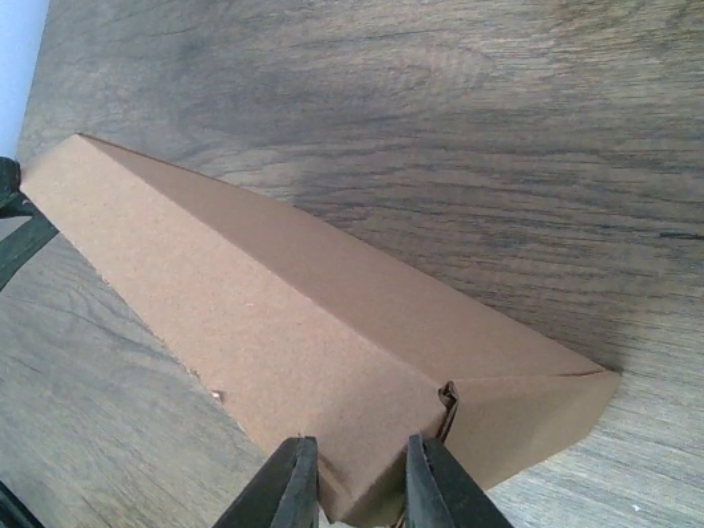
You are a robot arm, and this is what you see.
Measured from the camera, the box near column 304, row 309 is twelve centimetres away.
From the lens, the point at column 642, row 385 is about nineteen centimetres away.
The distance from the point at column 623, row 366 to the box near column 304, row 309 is fourteen centimetres.
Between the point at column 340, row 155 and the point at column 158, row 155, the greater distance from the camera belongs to the point at column 158, row 155.
